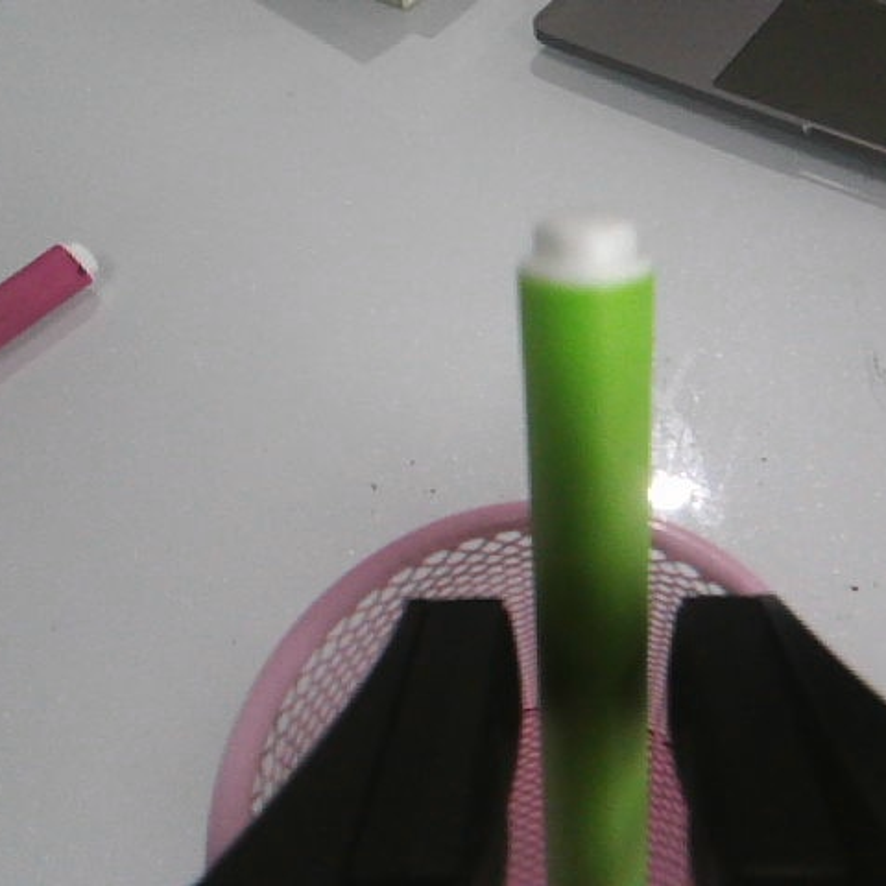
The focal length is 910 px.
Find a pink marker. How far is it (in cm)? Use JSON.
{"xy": [63, 268], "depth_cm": 29.8}
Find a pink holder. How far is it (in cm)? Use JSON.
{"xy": [477, 552], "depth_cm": 19.3}
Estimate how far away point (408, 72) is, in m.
0.377
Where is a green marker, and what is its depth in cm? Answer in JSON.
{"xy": [587, 287], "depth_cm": 8.6}
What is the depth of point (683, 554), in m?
0.160
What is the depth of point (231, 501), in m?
0.264
